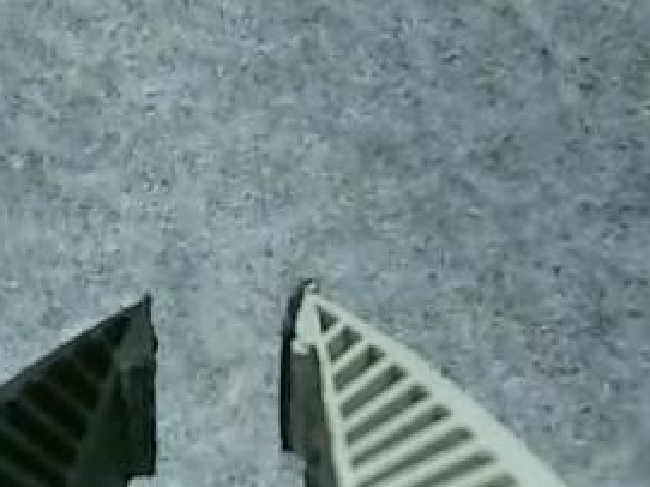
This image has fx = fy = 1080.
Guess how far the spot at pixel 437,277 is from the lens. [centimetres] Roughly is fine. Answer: The distance between the lens and the spot at pixel 437,277 is 19 centimetres.
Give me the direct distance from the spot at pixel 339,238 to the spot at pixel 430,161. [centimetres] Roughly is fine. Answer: The real-world distance between the spot at pixel 339,238 and the spot at pixel 430,161 is approximately 2 centimetres.
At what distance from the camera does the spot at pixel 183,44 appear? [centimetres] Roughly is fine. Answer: The spot at pixel 183,44 sits 19 centimetres from the camera.
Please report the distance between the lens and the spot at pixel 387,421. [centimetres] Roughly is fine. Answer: The estimated depth of the spot at pixel 387,421 from the camera is 11 centimetres.
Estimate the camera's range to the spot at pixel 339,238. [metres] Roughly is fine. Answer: The spot at pixel 339,238 lies at roughly 0.19 metres from the camera.
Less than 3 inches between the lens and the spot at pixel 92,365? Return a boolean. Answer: false
